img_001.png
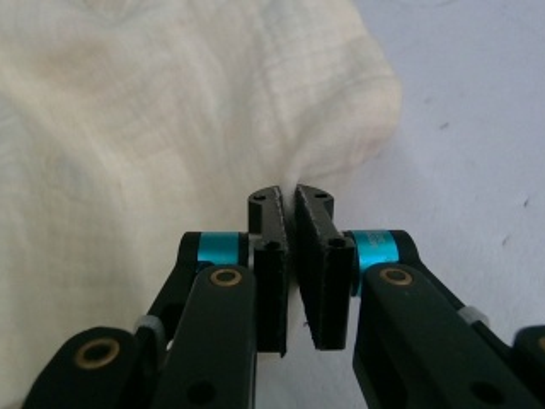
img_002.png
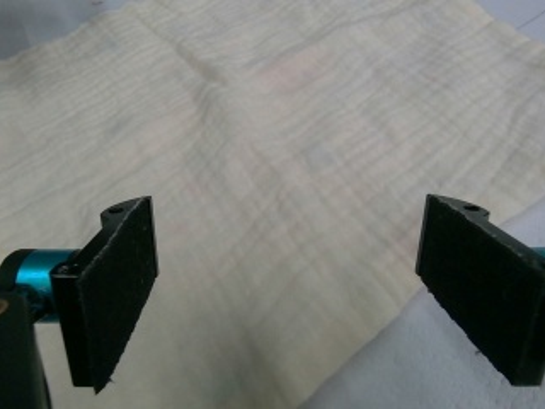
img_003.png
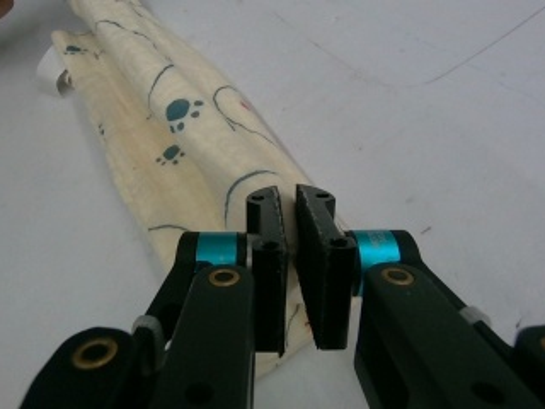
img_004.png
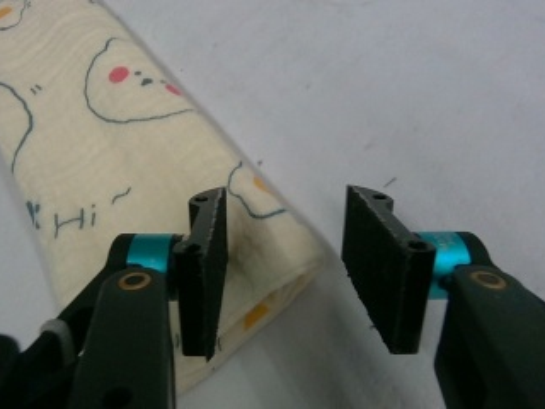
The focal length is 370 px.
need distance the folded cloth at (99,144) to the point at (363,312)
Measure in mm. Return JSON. {"value_mm": 102}
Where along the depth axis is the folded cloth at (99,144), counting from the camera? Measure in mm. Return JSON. {"value_mm": 125}
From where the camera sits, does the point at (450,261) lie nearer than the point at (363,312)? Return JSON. {"value": true}
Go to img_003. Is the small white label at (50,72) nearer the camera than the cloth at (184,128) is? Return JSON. {"value": false}
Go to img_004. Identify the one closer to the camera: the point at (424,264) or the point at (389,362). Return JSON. {"value": "point at (424,264)"}
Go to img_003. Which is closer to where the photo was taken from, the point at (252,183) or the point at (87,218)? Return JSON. {"value": "point at (252,183)"}
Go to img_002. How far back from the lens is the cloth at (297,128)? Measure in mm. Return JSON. {"value_mm": 188}
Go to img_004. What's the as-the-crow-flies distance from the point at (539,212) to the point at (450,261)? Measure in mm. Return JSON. {"value_mm": 53}
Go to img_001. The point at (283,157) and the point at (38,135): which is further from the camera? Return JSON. {"value": "point at (38,135)"}
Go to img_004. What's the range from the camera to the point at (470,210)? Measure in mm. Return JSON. {"value_mm": 110}
